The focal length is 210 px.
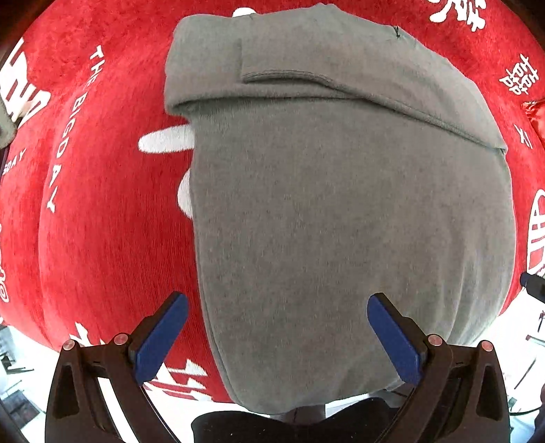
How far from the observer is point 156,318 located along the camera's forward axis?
0.251 ft

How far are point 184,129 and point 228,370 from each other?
0.202 m

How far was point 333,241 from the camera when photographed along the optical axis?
146mm

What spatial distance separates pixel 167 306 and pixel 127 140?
0.174m

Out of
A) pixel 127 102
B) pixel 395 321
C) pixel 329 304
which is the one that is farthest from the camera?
pixel 127 102

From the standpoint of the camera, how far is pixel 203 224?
0.146 m

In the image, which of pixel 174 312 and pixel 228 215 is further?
pixel 228 215

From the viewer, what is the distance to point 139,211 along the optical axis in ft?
0.518

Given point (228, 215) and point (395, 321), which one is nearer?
point (395, 321)

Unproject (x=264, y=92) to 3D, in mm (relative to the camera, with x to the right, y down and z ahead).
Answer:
(-7, -109, 160)

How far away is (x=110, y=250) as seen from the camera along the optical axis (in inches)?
6.15

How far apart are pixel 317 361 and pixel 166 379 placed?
0.156 meters

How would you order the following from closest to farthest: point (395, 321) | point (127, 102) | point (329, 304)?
1. point (395, 321)
2. point (329, 304)
3. point (127, 102)

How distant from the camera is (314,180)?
151mm

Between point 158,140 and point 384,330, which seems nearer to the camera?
point 384,330

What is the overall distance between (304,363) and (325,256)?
85 mm

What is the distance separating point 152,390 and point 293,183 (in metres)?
0.273

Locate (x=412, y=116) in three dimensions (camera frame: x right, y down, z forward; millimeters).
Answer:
(143, -110, 168)

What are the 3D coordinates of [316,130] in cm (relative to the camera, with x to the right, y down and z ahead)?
(3.5, -7.3, 15.8)

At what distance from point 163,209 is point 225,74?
0.135 meters

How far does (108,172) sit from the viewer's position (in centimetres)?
16.4

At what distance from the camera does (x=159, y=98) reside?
6.85 inches

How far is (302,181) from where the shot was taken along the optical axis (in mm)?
151
